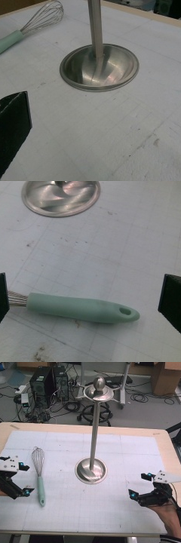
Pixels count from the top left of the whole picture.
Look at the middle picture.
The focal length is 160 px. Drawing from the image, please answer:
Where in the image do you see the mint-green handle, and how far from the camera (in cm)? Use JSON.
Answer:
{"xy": [82, 310], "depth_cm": 18.0}

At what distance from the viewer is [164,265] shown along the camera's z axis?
0.241 metres

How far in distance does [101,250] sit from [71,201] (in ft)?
0.377

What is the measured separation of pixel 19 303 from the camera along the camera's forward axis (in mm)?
195

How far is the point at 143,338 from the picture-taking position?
19.1cm

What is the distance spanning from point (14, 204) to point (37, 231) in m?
0.085

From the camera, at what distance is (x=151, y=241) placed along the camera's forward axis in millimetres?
261

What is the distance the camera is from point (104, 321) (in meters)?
0.185

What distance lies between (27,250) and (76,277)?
0.285ft

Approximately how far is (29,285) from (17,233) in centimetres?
9.7

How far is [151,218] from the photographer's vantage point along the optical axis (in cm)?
28.6

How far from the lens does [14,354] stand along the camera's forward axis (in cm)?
16.8

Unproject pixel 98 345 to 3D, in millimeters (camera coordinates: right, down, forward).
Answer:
(8, 82, 182)

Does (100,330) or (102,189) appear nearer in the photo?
(100,330)

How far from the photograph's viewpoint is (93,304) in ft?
0.600

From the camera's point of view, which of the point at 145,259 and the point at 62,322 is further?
the point at 145,259

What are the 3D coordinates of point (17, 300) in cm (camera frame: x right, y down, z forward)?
(-9.2, 3.7, 19.7)

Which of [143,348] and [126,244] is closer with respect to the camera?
[143,348]
